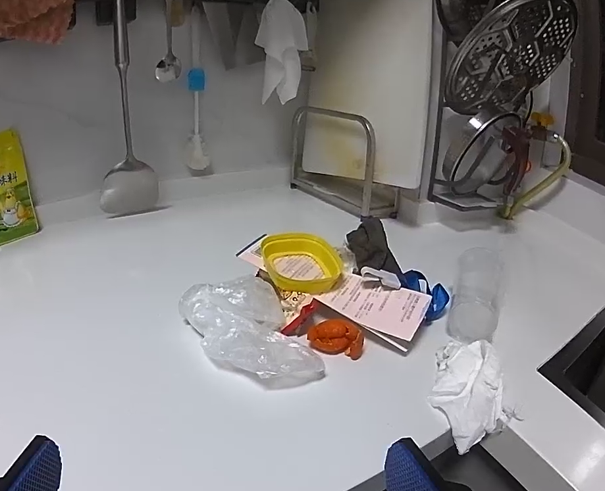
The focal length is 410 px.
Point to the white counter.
[66, 387]

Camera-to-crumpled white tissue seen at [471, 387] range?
29.6 cm

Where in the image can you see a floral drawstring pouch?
I can't see the floral drawstring pouch here.

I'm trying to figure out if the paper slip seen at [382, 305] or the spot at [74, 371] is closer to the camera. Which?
the spot at [74, 371]

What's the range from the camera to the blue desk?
I can't find the blue desk in this picture.

